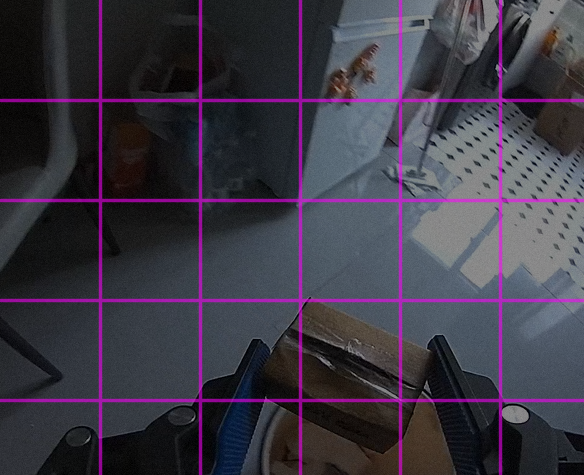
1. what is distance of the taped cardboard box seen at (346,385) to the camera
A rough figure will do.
Depth: 10 cm.
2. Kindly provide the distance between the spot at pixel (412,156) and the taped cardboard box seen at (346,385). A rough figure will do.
About 141 cm.
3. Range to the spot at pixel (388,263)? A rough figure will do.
Close to 106 cm.
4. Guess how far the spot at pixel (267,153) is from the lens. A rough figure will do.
Roughly 106 cm.
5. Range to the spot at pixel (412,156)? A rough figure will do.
I'd estimate 138 cm.
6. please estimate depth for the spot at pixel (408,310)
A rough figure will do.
Its depth is about 97 cm.
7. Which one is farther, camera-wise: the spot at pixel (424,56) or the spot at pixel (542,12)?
I'd go with the spot at pixel (542,12).
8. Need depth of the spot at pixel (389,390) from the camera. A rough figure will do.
Its depth is about 10 cm.
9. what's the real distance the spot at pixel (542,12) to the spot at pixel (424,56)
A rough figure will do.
About 108 cm.
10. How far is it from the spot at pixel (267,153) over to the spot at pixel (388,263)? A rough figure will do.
approx 48 cm
